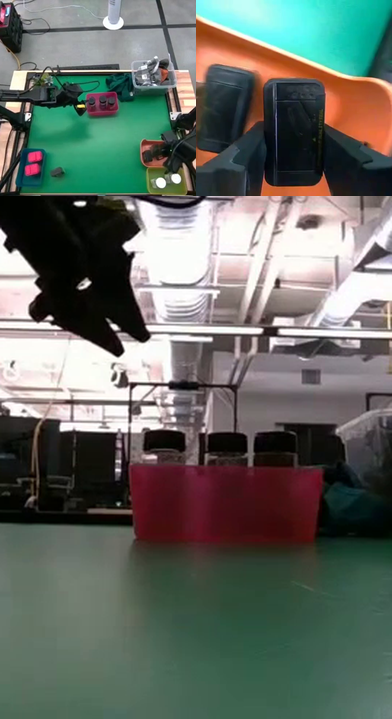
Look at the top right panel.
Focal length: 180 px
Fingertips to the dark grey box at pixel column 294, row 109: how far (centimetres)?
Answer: 2.6 centimetres
